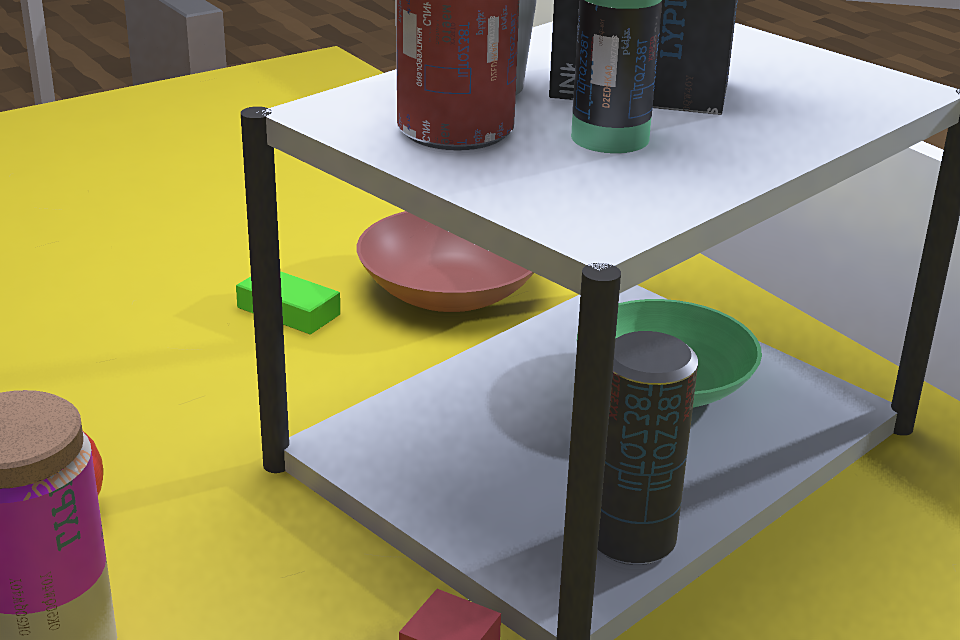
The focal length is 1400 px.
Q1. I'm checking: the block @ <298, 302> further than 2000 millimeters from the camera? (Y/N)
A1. N

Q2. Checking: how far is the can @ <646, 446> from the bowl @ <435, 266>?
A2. 430 millimeters

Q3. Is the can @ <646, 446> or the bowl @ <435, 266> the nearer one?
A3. The can

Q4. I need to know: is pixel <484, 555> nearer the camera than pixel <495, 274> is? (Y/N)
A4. Y

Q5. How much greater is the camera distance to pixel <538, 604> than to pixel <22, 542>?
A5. 105 millimeters

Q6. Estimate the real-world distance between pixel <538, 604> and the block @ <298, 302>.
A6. 375 millimeters

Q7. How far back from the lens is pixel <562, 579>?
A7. 738 millimeters

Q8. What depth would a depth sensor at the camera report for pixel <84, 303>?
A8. 1114 millimeters

